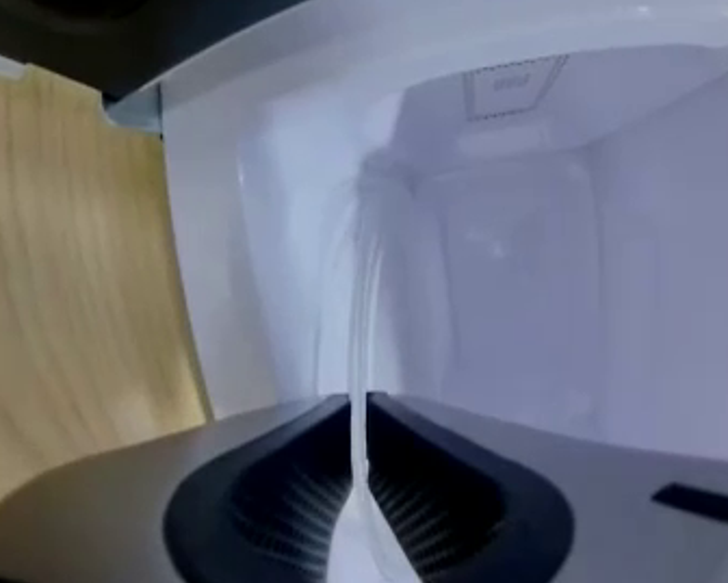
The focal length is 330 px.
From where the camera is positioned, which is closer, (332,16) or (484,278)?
(332,16)

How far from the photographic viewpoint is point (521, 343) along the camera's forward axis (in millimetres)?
319

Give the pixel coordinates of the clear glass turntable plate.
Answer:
(360, 317)

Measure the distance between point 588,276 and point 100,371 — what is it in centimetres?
34.7

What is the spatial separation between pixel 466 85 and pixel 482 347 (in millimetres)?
259

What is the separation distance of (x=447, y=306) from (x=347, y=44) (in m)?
0.297

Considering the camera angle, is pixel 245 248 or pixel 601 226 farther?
pixel 601 226

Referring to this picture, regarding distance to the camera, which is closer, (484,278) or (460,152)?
(460,152)

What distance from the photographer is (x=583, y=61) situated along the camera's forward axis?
0.125 metres

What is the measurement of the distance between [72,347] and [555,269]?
34.3 cm

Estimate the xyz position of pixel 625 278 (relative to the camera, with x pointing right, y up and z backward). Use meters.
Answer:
(0.219, 0.004, -0.237)

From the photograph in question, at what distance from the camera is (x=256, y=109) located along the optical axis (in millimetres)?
73

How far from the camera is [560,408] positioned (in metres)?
0.307

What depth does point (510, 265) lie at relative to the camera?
1.013 ft

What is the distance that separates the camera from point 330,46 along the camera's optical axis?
0.060m

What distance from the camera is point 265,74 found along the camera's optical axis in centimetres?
6.8

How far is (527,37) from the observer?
54 mm

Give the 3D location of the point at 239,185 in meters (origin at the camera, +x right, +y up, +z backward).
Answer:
(-0.033, 0.027, -0.079)
